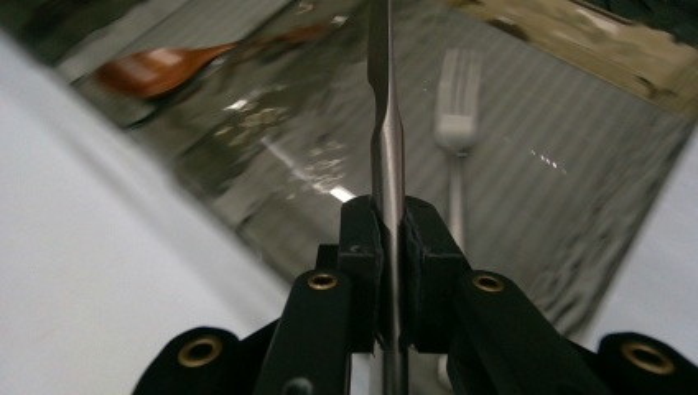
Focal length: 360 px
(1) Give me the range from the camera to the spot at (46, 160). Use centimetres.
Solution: 23.7
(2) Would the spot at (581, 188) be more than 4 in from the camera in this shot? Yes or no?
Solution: yes
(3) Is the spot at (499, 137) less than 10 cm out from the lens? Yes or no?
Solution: no
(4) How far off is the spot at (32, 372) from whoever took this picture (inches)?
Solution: 7.3
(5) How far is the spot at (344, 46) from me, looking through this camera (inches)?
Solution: 10.3
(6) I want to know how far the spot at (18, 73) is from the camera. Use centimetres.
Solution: 27.0
